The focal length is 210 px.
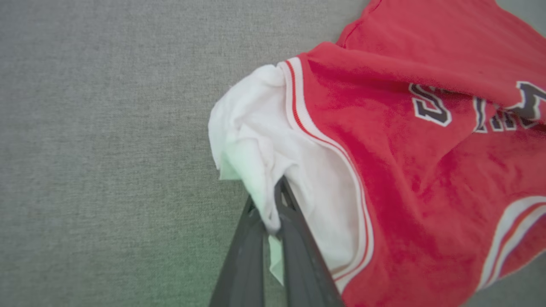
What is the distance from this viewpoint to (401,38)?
15.6 cm

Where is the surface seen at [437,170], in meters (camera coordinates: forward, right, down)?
(0.130, 0.105, 0.015)

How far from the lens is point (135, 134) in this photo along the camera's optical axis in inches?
4.75

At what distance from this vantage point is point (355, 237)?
109mm

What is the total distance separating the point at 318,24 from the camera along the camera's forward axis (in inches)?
6.62

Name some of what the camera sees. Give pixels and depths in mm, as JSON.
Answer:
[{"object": "white sleeve", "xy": [255, 128], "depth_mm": 111}]

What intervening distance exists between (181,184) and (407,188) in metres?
0.127

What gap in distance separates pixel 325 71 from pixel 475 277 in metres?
0.150

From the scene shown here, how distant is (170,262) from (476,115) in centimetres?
21.2

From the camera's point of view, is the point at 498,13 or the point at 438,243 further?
the point at 498,13

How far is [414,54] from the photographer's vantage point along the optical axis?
152mm

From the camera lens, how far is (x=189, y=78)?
13.7 cm

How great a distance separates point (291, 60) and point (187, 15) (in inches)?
3.64

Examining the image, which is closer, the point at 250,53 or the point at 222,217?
the point at 222,217

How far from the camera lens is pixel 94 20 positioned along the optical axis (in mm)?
148

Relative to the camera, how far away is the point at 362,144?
0.400 feet

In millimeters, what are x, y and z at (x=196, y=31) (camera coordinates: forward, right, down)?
(153, -56, -87)

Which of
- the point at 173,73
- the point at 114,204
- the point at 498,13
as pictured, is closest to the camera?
the point at 114,204
